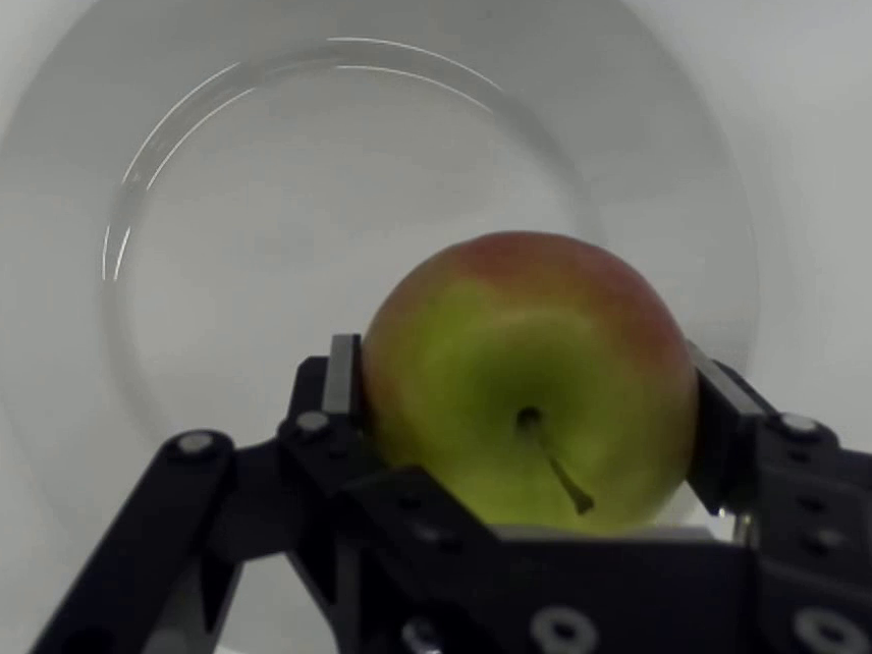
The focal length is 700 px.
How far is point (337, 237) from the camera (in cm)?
24.1
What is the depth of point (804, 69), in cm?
22.1
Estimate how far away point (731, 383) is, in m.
0.14
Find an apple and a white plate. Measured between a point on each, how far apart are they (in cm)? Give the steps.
Apple: at (532, 378), depth ≈ 13.1 cm
White plate: at (317, 217), depth ≈ 24.1 cm
Difference across the image ≈ 6.3 cm
Depth difference = 24.1 - 13.1 = 11.0 cm
Straight-line distance = √(difference across the image² + depth difference²) = √(6.3² + 11.0²) = 12.7 cm
